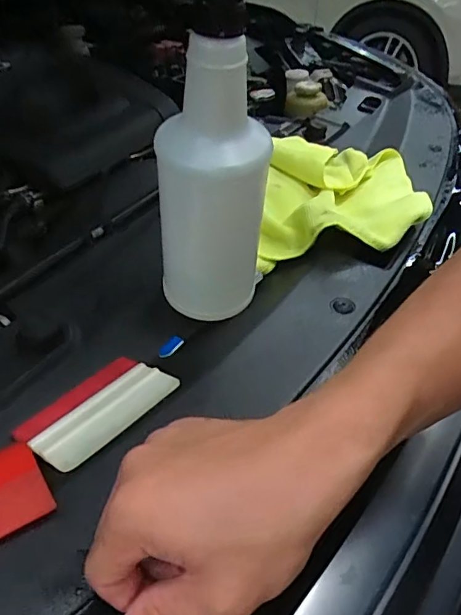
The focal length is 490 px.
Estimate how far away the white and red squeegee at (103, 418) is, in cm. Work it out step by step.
Endpoints: (43, 461), (164, 373)
Real size ≈ 10.6 cm
Apparent size = √((164 - 43)² + (461 - 373)²) = 150 px
Depth = focal length × real size / apparent size = 490 × 10.6 / 150 = 34.6 cm
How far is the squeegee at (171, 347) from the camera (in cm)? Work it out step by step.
Endpoints: (160, 357), (181, 337)
Real size ≈ 2.5 cm
Apparent size = √((181 - 160)² + (357 - 337)²) = 29 px
Depth = focal length × real size / apparent size = 490 × 2.5 / 29 = 42.2 cm
